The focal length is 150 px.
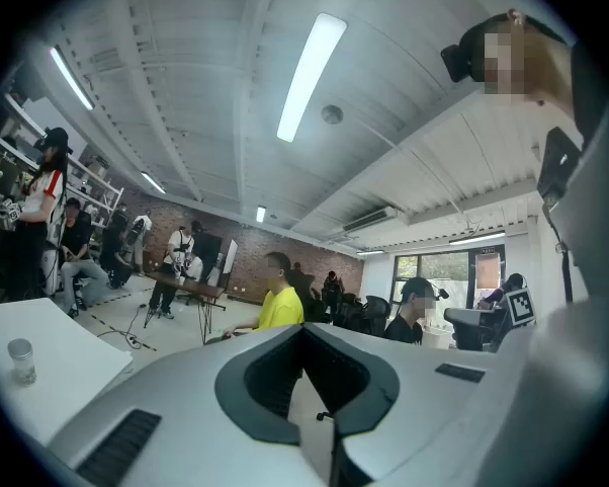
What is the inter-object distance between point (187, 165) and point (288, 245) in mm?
3752

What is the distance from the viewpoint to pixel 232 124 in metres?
1.73

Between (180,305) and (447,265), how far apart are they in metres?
7.05

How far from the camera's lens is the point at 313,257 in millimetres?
5510

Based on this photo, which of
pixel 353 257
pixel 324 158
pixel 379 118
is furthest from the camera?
pixel 353 257

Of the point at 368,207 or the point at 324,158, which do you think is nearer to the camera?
the point at 324,158

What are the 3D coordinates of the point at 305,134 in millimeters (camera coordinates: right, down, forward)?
(8, -1433, 1787)

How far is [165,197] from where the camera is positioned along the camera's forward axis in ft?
13.23

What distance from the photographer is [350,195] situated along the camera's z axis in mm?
2948

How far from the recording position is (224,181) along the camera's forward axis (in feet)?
10.88

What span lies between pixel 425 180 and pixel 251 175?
315.4 centimetres

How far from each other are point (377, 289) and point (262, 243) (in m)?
4.48

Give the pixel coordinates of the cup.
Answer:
(22, 360)

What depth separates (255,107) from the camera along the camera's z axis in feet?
4.84

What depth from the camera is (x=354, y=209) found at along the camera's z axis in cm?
341.2

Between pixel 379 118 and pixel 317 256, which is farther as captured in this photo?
pixel 317 256

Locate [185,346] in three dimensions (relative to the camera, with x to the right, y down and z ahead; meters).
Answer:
(-1.462, 1.260, 1.386)

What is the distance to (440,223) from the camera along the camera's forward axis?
2.94 metres
